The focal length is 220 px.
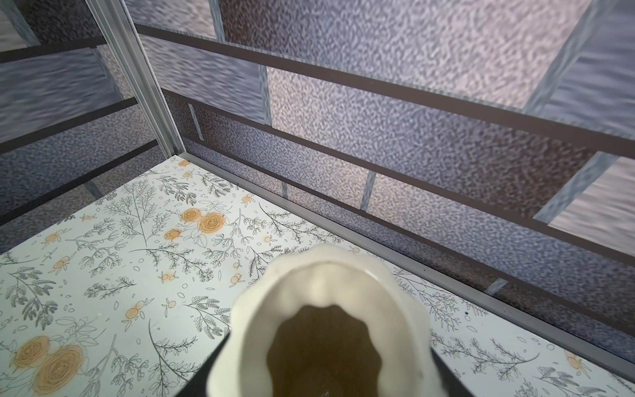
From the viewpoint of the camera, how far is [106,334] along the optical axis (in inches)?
9.61

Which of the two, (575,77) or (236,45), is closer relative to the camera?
(575,77)

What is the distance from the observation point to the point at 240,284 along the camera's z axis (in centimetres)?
29.1

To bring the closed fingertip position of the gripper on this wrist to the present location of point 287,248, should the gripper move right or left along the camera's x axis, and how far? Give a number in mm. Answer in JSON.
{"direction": "left", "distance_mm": 49}

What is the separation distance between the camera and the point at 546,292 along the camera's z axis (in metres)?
0.28

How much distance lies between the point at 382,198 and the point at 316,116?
5.72 inches

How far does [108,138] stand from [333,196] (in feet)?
1.39

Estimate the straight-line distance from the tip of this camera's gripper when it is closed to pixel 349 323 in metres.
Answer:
0.01

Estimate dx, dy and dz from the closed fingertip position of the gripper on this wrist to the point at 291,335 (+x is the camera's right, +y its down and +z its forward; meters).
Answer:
(-0.012, -0.002, -0.009)

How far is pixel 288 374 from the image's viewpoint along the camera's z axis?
7.2 centimetres

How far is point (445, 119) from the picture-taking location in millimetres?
233

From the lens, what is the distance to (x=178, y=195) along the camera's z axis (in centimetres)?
39.3

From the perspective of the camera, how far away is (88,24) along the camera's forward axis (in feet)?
1.11

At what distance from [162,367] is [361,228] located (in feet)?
0.99

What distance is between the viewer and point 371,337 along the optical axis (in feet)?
0.27

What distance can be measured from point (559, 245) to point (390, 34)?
0.918ft

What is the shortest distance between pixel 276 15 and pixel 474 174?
283 millimetres

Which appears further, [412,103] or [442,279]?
[442,279]

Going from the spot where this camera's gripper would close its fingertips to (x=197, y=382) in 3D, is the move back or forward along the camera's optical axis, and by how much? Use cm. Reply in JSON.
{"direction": "back", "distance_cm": 3.4}

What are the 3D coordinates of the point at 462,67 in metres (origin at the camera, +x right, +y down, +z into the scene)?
(0.130, -0.113, 0.203)

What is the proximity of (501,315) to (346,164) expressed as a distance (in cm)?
28.4

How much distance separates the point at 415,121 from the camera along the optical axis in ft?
0.81

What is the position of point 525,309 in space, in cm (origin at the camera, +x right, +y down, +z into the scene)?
(28.7, 14.3, 31.0)

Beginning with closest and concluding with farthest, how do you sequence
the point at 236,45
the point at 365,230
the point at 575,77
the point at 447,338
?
the point at 575,77 → the point at 447,338 → the point at 236,45 → the point at 365,230

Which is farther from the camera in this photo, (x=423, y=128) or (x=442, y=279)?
(x=442, y=279)

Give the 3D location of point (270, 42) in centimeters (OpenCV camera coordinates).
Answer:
(-6.3, -18.5, 27.9)

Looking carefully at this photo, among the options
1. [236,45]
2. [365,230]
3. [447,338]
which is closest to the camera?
[447,338]
